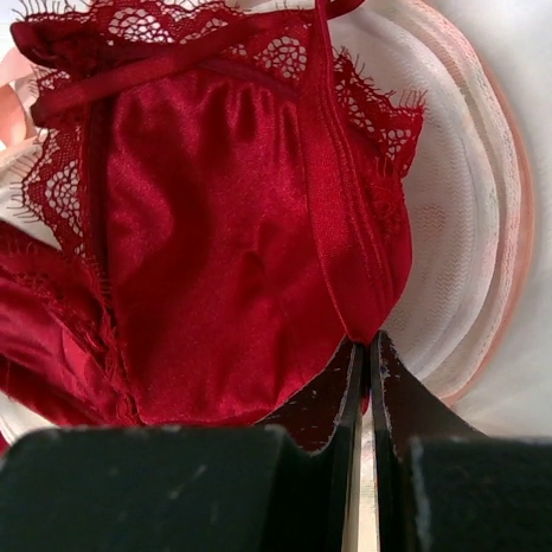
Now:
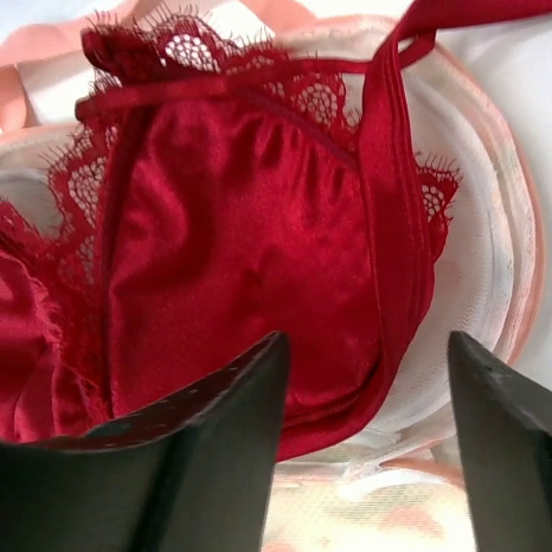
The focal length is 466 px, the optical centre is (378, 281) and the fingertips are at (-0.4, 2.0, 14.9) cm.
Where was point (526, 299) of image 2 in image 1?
[517, 229]
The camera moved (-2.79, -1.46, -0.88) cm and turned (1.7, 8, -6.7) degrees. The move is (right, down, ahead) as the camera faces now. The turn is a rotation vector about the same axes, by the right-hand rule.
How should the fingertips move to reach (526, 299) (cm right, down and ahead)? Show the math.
Same point in image 1: (517, 229)
Lens distortion: small
Without the rotation = (517, 229) rotated by (-1.7, -8, 6.7) degrees = (453, 257)
Parallax in x = 453 − 526 = -73 px
Pixels from centre = 453 − 378 = 75 px
Depth = (focal length × move right − pixels from centre × move ahead) / parallax = (466 × (-2.79) − 75 × (-0.88)) / (-73) = (-1300.14 − (-66)) / (-73) = -1234.14 / (-73) = 16.9 cm
Right of the camera = (x − centre x) × depth / focal length = (526 − 378) × 16.9 / 466 = 5.4 cm
Down from the camera = (y − centre y) × depth / focal length = (299 − 281) × 16.9 / 466 = 0.7 cm
From the fingertips = (right, down, depth) − fingertips = (5.4, 0.7, 16.9) − (-0.4, 2.0, 14.9) = (5.8, -1.3, 2.0) cm
Between the fingers? no
